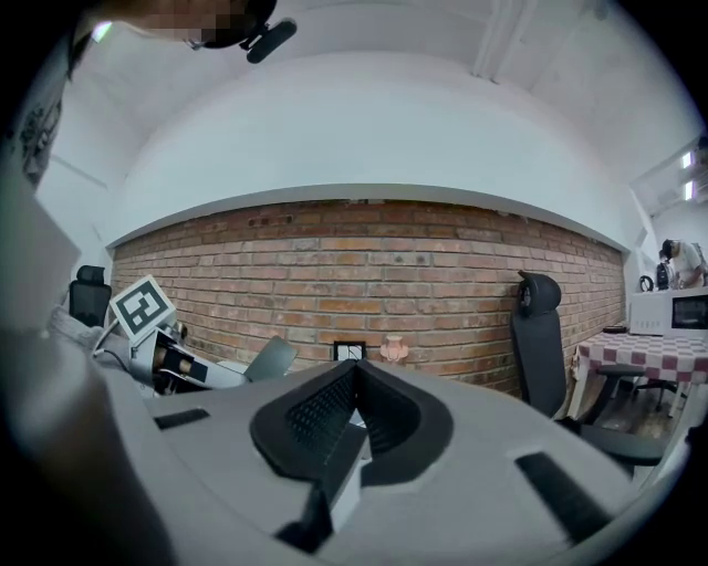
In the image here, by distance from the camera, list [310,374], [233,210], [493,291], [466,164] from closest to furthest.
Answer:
1. [310,374]
2. [466,164]
3. [493,291]
4. [233,210]

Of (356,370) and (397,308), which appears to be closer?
(356,370)

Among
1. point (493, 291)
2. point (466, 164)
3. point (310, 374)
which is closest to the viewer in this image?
point (310, 374)

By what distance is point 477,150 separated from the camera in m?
0.495

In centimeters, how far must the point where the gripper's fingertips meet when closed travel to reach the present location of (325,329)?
50.2

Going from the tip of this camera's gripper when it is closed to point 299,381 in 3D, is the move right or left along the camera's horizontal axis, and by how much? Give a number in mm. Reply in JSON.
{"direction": "left", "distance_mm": 22}

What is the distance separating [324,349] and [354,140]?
2.611 feet

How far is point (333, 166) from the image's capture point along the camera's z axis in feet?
1.699

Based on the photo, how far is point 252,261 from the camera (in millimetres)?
638

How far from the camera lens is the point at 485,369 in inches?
20.20

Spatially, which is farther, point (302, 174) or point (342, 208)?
point (342, 208)

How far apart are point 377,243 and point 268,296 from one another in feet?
1.557

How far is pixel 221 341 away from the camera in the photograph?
59.4cm

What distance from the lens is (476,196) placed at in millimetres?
497

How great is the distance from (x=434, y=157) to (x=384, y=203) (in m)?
0.262

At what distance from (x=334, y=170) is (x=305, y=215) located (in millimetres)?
220

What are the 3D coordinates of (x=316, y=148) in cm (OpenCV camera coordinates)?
(-15.2, -50.4, 53.7)

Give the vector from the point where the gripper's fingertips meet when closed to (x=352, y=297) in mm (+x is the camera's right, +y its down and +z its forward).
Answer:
(-7, 15, 485)

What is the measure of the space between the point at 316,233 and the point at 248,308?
419 millimetres

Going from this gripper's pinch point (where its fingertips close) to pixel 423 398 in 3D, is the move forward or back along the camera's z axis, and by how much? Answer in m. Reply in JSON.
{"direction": "back", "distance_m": 0.047}

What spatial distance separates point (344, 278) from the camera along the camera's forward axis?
1.981 ft

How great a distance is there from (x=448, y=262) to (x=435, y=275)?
7.8 centimetres

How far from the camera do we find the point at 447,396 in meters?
0.059

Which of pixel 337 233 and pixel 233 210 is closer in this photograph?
pixel 337 233

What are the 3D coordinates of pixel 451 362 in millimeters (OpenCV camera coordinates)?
(355, 309, 532)

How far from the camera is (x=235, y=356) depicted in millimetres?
581

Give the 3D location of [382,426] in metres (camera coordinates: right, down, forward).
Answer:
(0.015, 0.083, 0.075)
